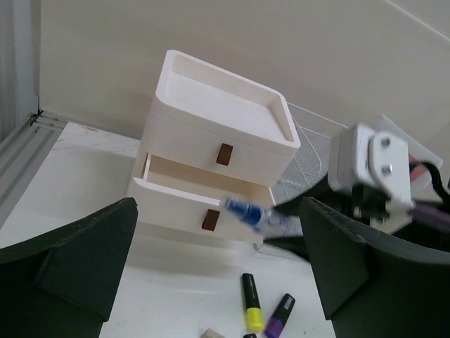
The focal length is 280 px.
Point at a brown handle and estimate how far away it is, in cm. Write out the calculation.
Position in the image: (223, 156)
Endpoints: (221, 164), (228, 145)
Apparent span = √((228 - 221)² + (164 - 145)²) = 20 px
Physical span ≈ 3.4 cm
Distance from the camera = focal length × physical span / apparent span = 280 × 3.4 / 20 = 47.6 cm
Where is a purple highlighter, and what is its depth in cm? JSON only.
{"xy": [275, 325], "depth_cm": 47.5}
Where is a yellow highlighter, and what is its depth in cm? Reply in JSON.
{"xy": [255, 323], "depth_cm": 46.6}
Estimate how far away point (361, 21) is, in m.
0.656
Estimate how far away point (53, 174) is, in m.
0.546
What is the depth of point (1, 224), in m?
0.435
